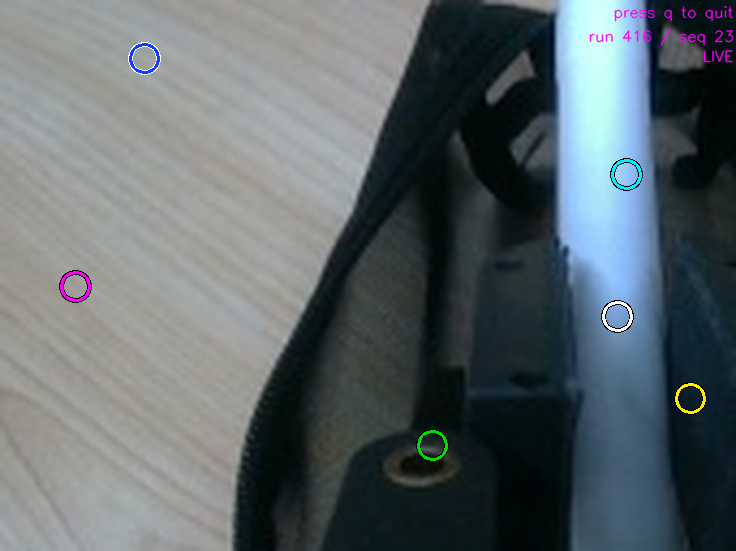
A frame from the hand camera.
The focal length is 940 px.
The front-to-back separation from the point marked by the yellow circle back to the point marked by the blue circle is 20.5cm.
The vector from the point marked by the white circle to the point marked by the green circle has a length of 3.8cm.
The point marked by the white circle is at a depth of 10.4cm.
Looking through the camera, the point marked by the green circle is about 7.6cm away.
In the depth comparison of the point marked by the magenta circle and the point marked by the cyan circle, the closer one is the point marked by the cyan circle.
